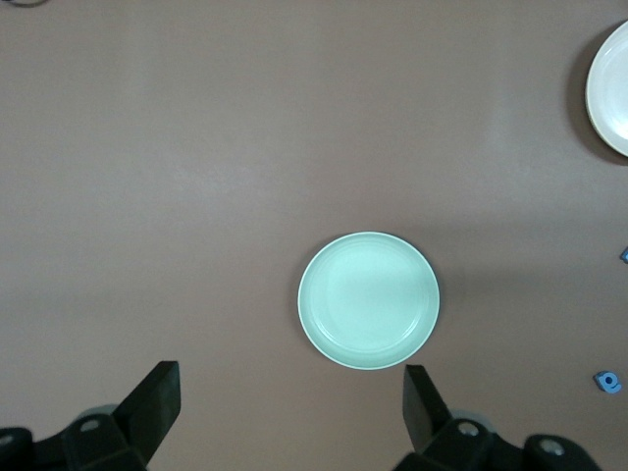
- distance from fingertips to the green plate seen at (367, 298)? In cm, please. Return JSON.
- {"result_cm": 40.5}
